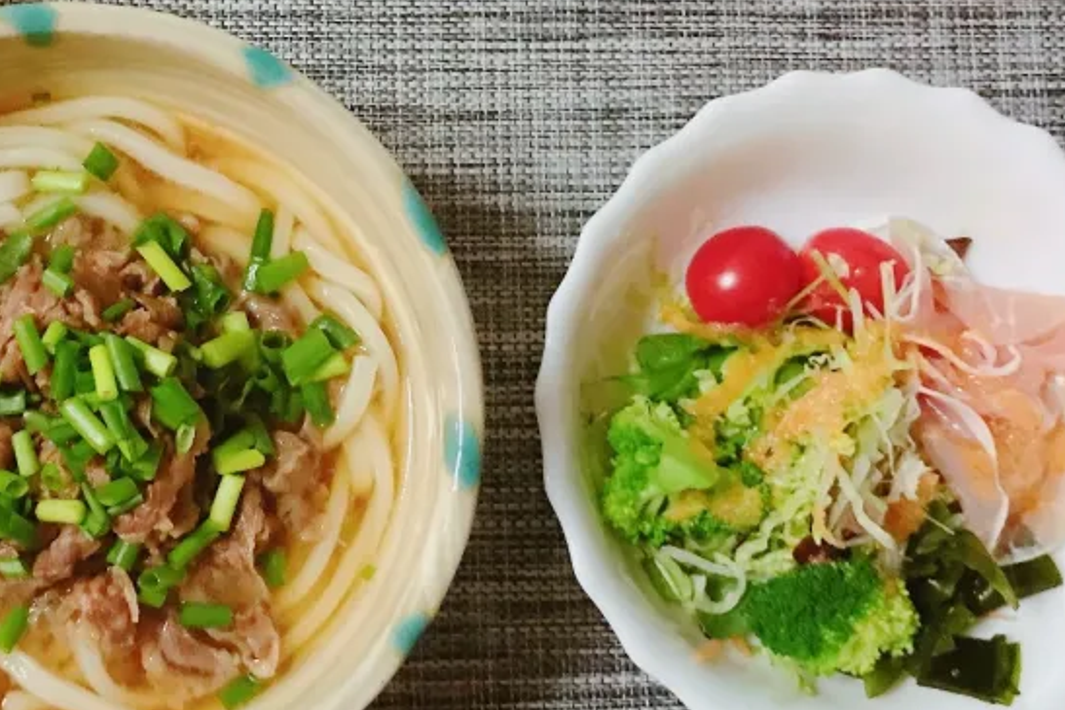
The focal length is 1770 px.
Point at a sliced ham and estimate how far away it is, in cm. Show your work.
Position in the image: (1011, 393)
Edge pixels: (933, 234), (1054, 541)
Apparent size = √((1054 − 933)² + (541 − 234)²) = 330 px
Real size ≈ 7.6 cm
Depth = focal length × real size ÷ apparent size = 1770 × 7.6 ÷ 330 = 40.8 cm
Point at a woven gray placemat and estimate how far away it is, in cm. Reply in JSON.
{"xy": [509, 142], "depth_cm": 43.4}
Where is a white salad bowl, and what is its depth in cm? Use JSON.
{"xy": [1017, 248], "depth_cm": 41.9}
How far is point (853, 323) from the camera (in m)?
0.41
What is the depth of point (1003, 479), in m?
0.41
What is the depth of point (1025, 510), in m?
0.41
